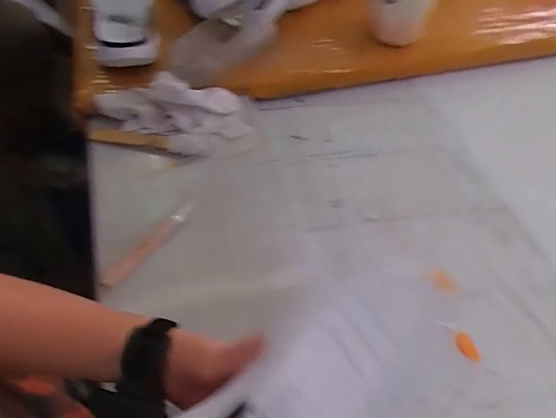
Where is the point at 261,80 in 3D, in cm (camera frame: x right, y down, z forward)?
(-2.9, -21.9, 78.5)

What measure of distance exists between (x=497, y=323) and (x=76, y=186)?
105.8cm

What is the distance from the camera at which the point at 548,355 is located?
20.85 inches

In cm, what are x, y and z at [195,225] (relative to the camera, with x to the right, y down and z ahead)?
(-10.3, 2.1, 57.2)

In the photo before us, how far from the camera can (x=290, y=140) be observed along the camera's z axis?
0.736 metres

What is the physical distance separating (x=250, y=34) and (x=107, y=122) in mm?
270

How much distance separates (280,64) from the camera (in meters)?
0.796

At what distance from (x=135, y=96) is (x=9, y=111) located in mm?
557

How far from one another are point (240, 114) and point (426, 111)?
0.309m

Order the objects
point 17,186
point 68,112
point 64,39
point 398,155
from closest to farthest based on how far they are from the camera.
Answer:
1. point 398,155
2. point 64,39
3. point 68,112
4. point 17,186

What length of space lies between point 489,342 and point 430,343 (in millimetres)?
206

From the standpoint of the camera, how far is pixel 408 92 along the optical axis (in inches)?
32.81

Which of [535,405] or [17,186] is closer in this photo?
[535,405]

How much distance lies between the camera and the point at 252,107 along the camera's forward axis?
75.5cm

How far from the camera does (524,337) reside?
1.767 ft

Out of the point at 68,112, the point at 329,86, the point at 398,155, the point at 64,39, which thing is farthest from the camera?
the point at 68,112

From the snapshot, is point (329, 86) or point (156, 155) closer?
point (156, 155)

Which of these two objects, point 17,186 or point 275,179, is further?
point 17,186

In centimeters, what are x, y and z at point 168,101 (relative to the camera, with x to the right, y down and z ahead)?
(-16.3, -16.0, 68.7)

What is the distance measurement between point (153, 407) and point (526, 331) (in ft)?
1.407

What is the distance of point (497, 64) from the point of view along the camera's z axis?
0.901 meters

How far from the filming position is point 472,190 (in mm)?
760

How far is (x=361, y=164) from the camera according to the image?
74.5 cm
